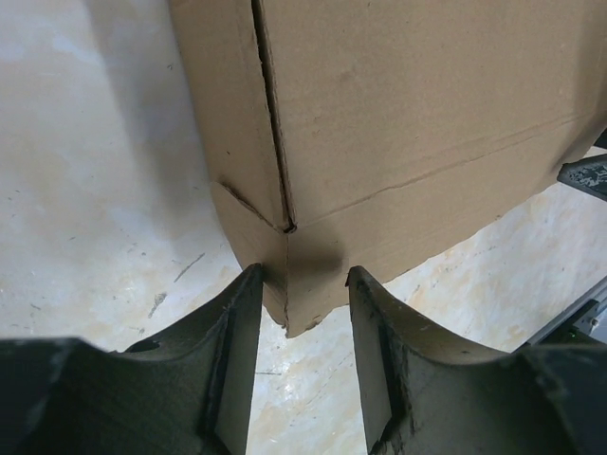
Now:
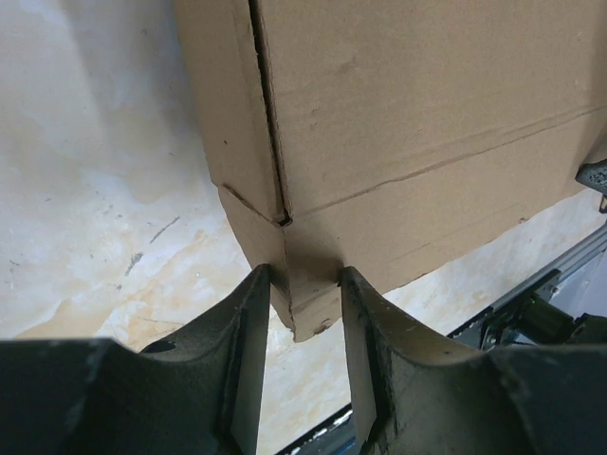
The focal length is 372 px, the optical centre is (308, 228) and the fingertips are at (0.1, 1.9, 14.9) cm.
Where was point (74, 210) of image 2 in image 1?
[98, 249]
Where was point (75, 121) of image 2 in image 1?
[101, 157]
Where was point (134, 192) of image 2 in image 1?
[158, 229]
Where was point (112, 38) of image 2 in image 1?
[140, 74]
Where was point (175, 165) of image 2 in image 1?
[200, 199]
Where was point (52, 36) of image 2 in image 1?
[82, 74]
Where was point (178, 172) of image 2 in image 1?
[203, 207]
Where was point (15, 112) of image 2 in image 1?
[43, 149]
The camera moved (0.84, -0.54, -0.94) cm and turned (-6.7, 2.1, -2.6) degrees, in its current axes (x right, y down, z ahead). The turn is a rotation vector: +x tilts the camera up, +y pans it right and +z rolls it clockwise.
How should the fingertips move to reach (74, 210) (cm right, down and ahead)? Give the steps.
Same point in image 1: (98, 249)
Lens distortion: small
Without the rotation = (98, 249) rotated by (6.7, -2.1, 2.6) degrees = (79, 195)
Parallax in y = 195 - 210 = -15 px
Pixels from centre = 195 - 228 = -33 px
Depth = (focal length * move down - pixels from centre * move ahead) / parallax = (372 * (-0.54) - (-33) * (-0.94)) / (-15) = (-200.88 - 31.02) / (-15) = -231.9 / (-15) = 15.5 cm
Right of the camera: about -9.9 cm
Down from the camera: about -0.7 cm
From the fingertips = (right, down, depth) - fingertips = (-9.9, -0.7, 15.5) - (0.1, 1.9, 14.9) = (-10.0, -2.6, 0.6) cm
Between the fingers? no
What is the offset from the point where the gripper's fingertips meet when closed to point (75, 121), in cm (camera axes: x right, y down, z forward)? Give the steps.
Same point in image 1: (101, 157)
Lens distortion: small
Without the rotation = (101, 157) rotated by (6.7, -2.1, 2.6) degrees = (80, 98)
Parallax in y = 98 - 121 = -23 px
Pixels from centre = 98 - 228 = -130 px
Depth = (focal length * move down - pixels from centre * move ahead) / parallax = (372 * (-0.54) - (-130) * (-0.94)) / (-23) = (-200.88 - 122.2) / (-23) = -323.08 / (-23) = 14.0 cm
Right of the camera: about -8.9 cm
Down from the camera: about -4.1 cm
From the fingertips = (right, down, depth) - fingertips = (-8.9, -4.1, 14.0) - (0.1, 1.9, 14.9) = (-9.0, -6.0, -0.9) cm
Between the fingers? no
